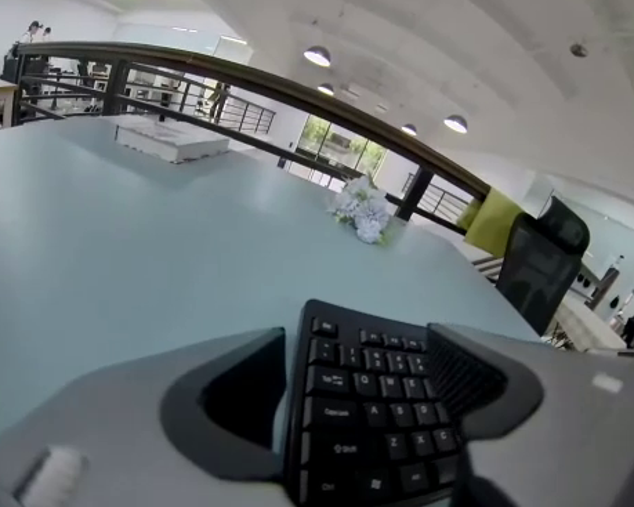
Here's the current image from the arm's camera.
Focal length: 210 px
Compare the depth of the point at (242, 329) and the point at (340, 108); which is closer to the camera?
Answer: The point at (242, 329).
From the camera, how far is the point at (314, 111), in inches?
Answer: 23.9 inches.
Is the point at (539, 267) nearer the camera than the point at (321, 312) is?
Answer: No.
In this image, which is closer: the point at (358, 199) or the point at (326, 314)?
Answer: The point at (326, 314).
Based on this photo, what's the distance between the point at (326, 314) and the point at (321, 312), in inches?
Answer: 0.2 inches.
